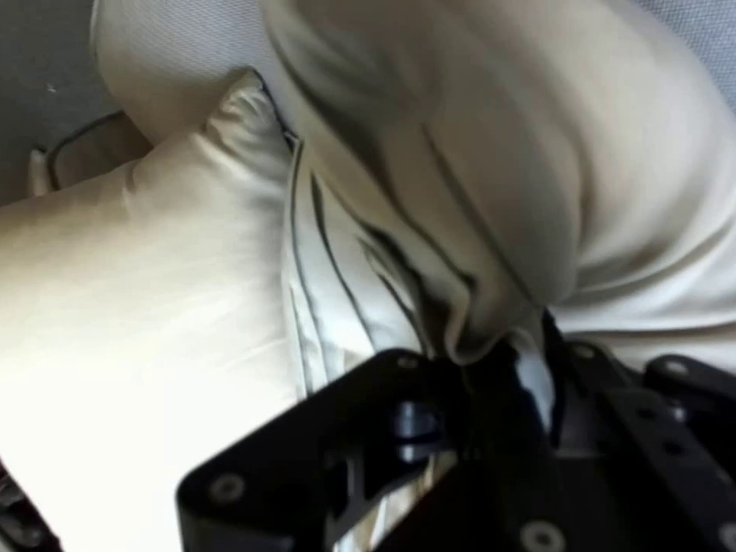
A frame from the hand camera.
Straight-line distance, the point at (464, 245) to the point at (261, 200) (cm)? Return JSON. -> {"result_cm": 19.3}
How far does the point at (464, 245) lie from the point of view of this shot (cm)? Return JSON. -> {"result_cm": 14.5}
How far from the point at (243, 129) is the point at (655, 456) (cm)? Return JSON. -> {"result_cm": 28.4}
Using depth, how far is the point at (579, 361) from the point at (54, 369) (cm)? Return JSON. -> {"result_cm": 30.0}
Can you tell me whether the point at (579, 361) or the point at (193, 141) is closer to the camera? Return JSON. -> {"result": "point at (579, 361)"}
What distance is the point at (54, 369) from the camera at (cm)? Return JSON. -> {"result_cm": 32.2}
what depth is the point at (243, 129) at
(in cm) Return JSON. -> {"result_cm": 32.0}
